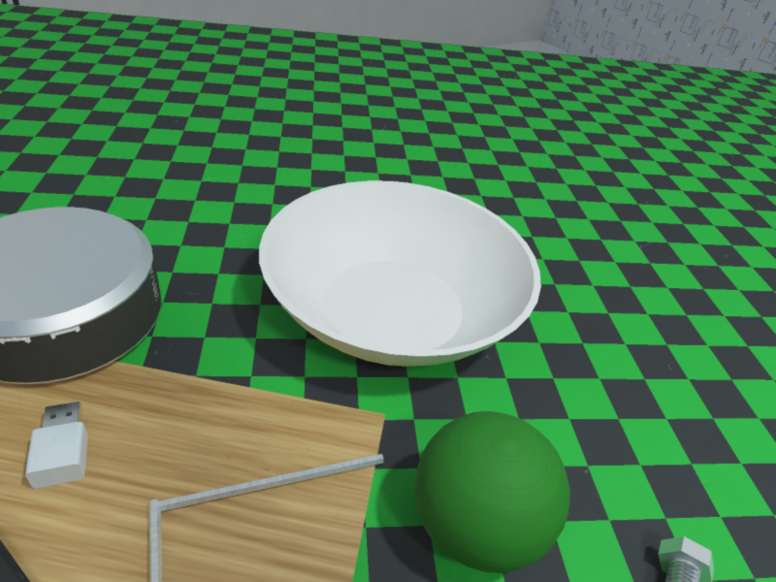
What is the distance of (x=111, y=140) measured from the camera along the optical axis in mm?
388

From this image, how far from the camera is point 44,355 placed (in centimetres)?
21.7

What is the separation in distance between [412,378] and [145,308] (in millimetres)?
121

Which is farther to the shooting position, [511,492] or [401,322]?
[401,322]

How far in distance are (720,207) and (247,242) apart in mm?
337

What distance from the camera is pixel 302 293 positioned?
27.2cm

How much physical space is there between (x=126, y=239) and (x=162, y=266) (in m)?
0.044

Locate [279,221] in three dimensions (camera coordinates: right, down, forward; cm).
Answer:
(-5.3, -3.4, 27.5)

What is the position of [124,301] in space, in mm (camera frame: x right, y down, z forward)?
(-107, 4, 229)

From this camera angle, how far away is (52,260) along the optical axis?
23.6cm

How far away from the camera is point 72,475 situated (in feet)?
0.653

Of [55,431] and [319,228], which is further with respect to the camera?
[319,228]

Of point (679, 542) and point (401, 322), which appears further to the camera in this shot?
point (401, 322)

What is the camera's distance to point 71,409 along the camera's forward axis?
21.5 centimetres

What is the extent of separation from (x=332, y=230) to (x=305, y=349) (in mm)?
74

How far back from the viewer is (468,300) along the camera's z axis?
29.1cm

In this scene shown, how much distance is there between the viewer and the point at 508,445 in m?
0.173
